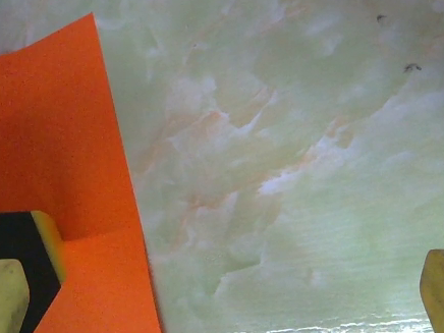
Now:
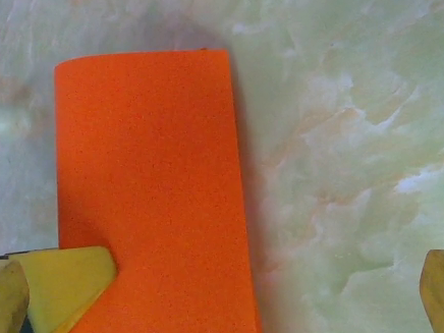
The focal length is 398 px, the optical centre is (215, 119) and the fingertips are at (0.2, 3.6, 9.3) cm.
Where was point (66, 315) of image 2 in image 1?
out of view
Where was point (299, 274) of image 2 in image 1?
[174, 278]
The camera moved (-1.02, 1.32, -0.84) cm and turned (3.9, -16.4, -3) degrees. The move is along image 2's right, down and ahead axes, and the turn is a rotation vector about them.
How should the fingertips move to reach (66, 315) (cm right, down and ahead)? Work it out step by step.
Match in image 1: out of view, so can't triangulate
Estimated depth ≈ 15.1 cm
Right of the camera = (x - centre x) * depth / focal length = (66 - 215) * 15.1 / 398 = -5.7 cm
Down from the camera = (y - centre y) * depth / focal length = (315 - 119) * 15.1 / 398 = 7.4 cm
Offset = (right, down, depth) - fingertips = (-5.7, 7.4, 15.1) - (0.2, 3.6, 9.3) = (-5.9, 3.8, 5.8) cm
Is that point where the fingertips would close? no
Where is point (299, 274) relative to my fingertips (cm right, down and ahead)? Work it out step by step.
Match in image 1: (174, 278)
Lens distortion: small
Without the rotation = (174, 278) rotated by (-3.9, 16.4, 3) degrees = (280, 313)
Parallax in y = 313 - 274 = 39 px
Pixels from centre = 313 - 119 = 194 px
Depth = (focal length * move down - pixels from centre * move ahead) / parallax = (398 * 1.32 - 194 * (-0.84)) / 39 = (525.36 - (-162.96)) / 39 = 688.32 / 39 = 17.6 cm
Right of the camera = (x - centre x) * depth / focal length = (299 - 215) * 17.6 / 398 = 3.7 cm
Down from the camera = (y - centre y) * depth / focal length = (274 - 119) * 17.6 / 398 = 6.9 cm
Offset = (right, down, depth) - fingertips = (3.7, 6.9, 17.6) - (0.2, 3.6, 9.3) = (3.5, 3.3, 8.3) cm
Is that point where the fingertips would close? no
